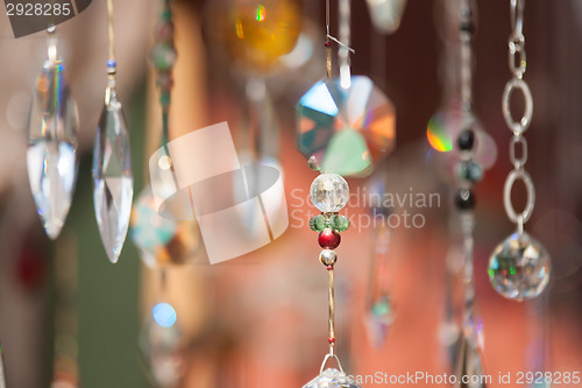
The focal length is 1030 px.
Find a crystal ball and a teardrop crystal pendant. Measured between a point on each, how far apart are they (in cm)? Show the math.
Crystal ball: pixel (519, 267), depth ≈ 34.0 cm
Teardrop crystal pendant: pixel (52, 146), depth ≈ 34.2 cm
Gap in the image plane ≈ 16.0 cm
Depth gap = 34.2 - 34.0 = 0.2 cm
Distance = √(gap in the image plane² + depth gap²) = √(16.0² + 0.2²) = 16.0 cm
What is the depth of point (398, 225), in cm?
40.1
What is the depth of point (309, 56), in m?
0.41
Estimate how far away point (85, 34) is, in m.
0.40
